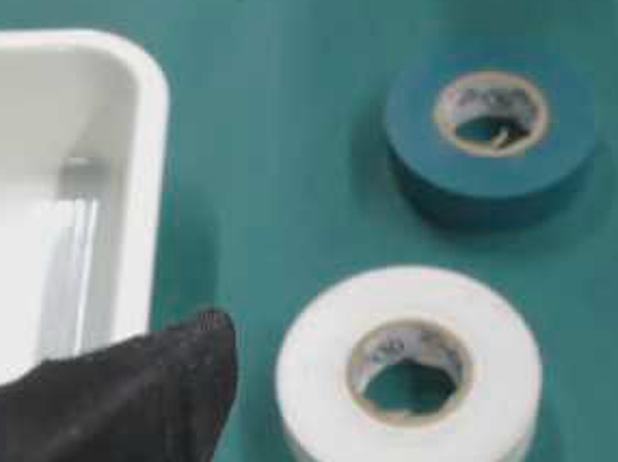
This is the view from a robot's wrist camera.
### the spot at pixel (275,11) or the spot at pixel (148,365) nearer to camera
The spot at pixel (148,365)

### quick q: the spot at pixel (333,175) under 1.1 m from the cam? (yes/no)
Yes

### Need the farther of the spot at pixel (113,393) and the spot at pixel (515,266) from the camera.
The spot at pixel (515,266)

